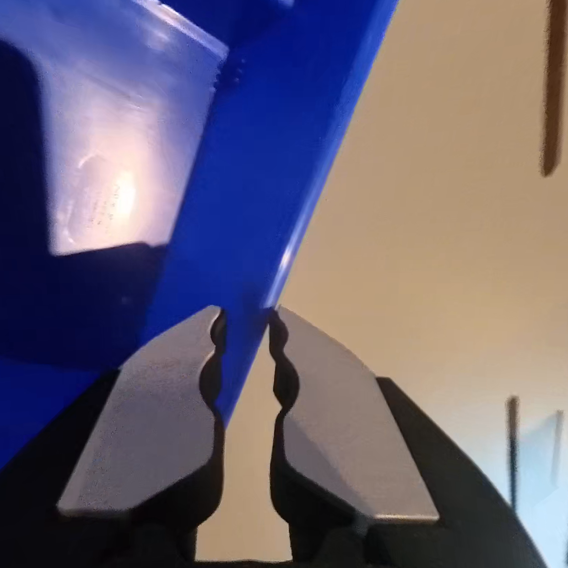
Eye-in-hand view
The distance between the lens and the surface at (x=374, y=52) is 12.5 cm.
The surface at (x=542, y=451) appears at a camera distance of 62.3 cm.
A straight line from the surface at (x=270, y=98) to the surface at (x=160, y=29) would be 6.6 cm long.
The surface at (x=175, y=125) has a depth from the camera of 18.9 cm.
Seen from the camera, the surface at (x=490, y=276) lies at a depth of 35.7 cm.
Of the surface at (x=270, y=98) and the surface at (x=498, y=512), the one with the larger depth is the surface at (x=270, y=98).
